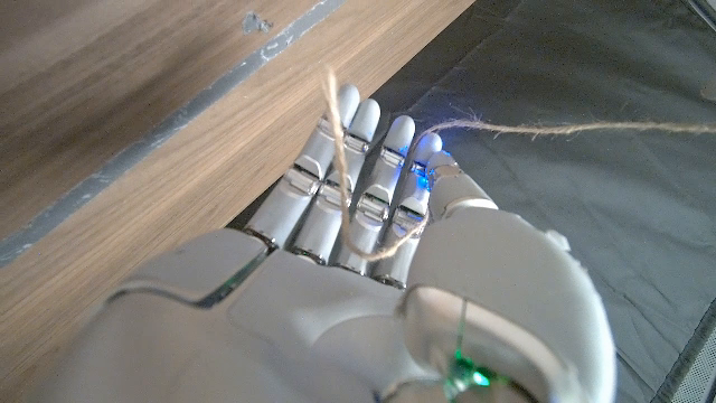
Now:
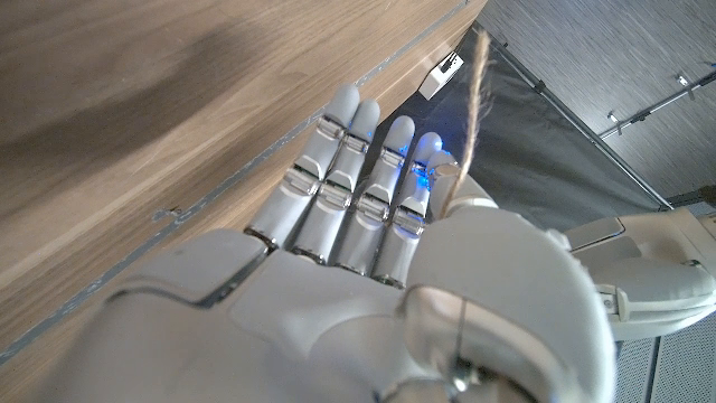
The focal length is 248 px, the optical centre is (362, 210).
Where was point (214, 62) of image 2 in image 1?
out of view
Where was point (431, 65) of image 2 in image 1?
out of view
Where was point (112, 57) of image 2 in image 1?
out of view
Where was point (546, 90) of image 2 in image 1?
out of view
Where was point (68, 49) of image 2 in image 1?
out of view
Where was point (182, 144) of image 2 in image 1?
out of view
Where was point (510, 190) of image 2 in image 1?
[611, 107]
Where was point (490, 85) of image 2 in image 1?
out of view
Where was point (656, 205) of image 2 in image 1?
out of view
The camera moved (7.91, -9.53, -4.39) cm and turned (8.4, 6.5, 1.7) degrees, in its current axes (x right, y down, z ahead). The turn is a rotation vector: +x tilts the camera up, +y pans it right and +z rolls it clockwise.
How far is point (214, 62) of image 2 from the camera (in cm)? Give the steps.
In image 1: out of view, so can't triangulate
Estimated depth ≈ 15.6 cm
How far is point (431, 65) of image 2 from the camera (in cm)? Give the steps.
In image 1: out of view, so can't triangulate
Estimated depth ≈ 67.9 cm
